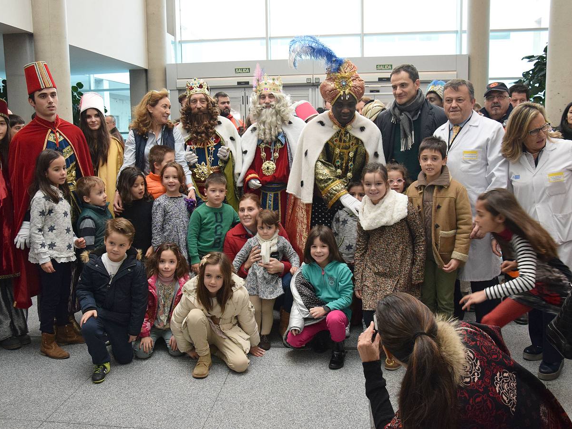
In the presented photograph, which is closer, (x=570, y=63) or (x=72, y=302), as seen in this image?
(x=72, y=302)

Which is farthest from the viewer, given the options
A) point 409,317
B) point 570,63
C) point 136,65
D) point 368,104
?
point 136,65

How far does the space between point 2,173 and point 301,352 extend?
2501 millimetres

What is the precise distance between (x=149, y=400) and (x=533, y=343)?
249cm

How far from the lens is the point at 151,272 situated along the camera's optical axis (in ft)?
12.2

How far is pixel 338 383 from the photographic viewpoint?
10.3 feet

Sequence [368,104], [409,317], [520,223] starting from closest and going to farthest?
[409,317]
[520,223]
[368,104]

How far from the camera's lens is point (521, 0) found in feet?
37.7

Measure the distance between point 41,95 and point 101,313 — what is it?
167 cm

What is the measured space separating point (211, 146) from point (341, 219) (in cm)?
135

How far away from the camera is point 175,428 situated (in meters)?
2.62

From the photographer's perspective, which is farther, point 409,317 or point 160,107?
point 160,107

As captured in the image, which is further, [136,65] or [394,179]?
[136,65]

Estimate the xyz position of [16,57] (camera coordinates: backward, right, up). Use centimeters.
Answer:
(-723, -384, 223)

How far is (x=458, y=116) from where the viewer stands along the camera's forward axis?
3772 mm

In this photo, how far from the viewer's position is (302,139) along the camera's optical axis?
13.5ft

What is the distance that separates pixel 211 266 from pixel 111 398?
0.97 m

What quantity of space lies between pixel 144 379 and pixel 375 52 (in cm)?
1027

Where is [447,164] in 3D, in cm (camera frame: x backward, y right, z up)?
(-380, 117, 36)

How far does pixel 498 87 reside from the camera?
513cm

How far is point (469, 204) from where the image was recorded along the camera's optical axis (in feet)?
11.4

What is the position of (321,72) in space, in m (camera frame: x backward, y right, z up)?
(-10.81, 0.75, 2.97)

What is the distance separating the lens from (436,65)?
10.9 m
